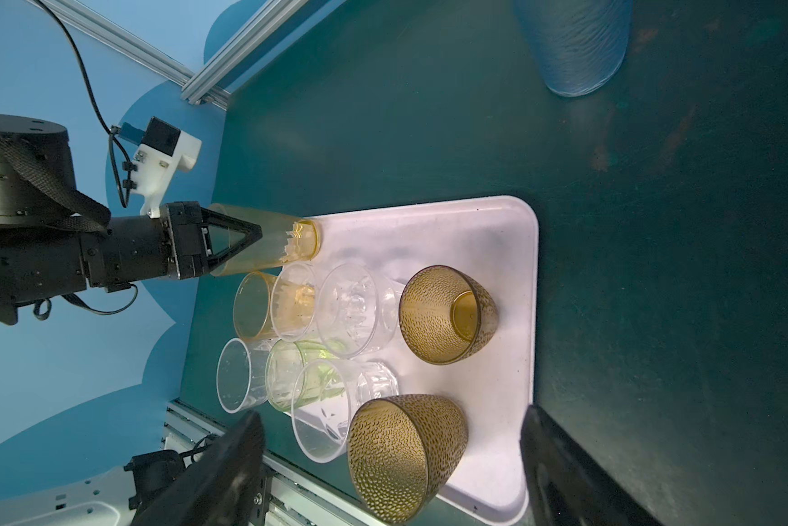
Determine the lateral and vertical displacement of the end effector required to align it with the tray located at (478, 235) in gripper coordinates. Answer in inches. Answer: Right by 4.0 in / down by 1.7 in.
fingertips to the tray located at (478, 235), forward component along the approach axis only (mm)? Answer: 233 mm.
